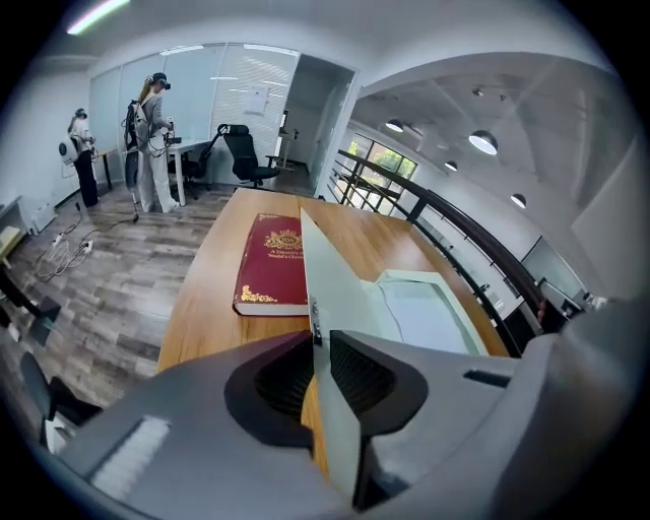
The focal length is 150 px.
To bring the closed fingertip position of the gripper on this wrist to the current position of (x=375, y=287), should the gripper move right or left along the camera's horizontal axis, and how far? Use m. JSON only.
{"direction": "right", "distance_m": 0.126}

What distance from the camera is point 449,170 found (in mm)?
4794

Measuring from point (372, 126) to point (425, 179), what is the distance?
372.6cm

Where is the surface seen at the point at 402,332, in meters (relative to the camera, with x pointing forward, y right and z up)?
(0.284, 0.173, -0.163)

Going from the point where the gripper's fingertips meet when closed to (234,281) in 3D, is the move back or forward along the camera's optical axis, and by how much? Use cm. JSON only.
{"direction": "forward", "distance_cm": 17.0}

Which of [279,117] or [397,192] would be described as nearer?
[279,117]

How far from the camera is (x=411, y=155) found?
4664mm

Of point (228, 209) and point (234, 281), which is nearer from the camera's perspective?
point (234, 281)

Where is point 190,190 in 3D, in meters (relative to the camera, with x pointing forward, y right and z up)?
(1.783, -1.968, 0.997)

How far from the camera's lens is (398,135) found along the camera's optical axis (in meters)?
4.054

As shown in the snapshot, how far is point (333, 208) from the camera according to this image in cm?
67.5

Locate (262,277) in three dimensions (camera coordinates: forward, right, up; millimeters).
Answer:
(250, -100, -36)

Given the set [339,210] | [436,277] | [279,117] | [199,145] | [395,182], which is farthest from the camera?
[279,117]

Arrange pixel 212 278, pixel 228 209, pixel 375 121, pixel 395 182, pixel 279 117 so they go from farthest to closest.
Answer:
pixel 375 121 > pixel 279 117 > pixel 395 182 > pixel 228 209 > pixel 212 278

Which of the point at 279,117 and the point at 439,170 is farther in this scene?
the point at 439,170

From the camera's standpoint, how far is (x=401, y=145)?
4.212 metres

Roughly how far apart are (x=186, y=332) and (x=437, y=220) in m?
8.010

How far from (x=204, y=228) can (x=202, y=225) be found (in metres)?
0.049

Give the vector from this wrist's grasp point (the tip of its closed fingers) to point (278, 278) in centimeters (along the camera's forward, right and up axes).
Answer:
(14.8, -8.2, 1.5)

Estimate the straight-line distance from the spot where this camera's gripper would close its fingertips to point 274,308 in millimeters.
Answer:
148

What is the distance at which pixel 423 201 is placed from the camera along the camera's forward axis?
0.957 m

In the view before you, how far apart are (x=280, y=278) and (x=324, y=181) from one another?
2.830 meters

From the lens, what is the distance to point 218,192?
199.8 cm

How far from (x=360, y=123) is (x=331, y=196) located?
10.947 ft

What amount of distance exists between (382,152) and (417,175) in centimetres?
204.2

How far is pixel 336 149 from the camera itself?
229.3 centimetres

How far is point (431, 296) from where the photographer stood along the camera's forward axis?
1.264ft
